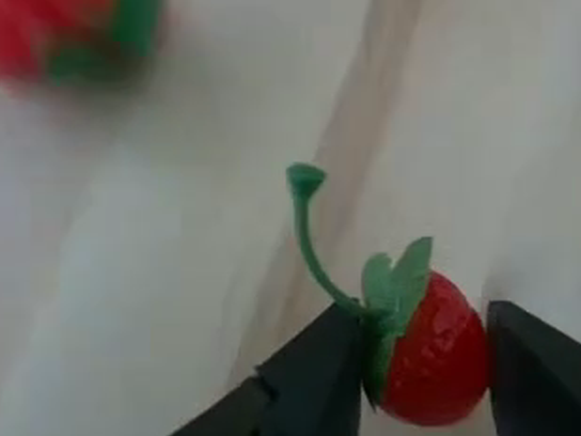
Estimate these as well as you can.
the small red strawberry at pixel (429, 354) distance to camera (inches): 3.8
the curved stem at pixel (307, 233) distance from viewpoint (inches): 5.3
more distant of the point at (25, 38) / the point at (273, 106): point at (273, 106)
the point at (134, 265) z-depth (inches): 5.5
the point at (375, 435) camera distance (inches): 4.8
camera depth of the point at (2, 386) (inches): 5.4
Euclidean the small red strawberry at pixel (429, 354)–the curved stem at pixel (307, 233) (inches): 1.8
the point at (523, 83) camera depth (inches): 5.3
